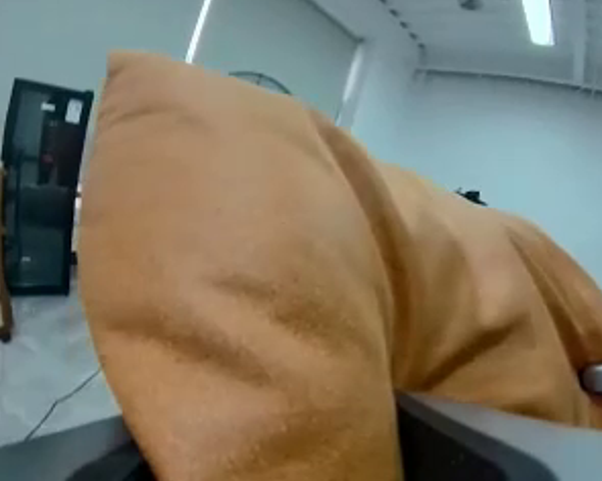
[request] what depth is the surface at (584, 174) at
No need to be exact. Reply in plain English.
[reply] Roughly 2.5 metres.
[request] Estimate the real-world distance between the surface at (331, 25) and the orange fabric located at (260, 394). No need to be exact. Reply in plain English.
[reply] Around 3.5 metres.
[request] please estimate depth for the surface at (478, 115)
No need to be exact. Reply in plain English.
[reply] Its depth is about 3.3 metres.
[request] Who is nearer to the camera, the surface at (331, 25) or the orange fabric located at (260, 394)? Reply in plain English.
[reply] It's the orange fabric located at (260, 394).
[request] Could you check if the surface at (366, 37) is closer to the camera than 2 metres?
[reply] no
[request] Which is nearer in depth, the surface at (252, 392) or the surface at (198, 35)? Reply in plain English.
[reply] The surface at (252, 392) is the nearer one.
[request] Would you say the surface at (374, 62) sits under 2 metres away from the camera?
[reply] no
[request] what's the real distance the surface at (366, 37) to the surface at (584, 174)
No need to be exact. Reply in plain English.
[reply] It comes to 2.8 metres.
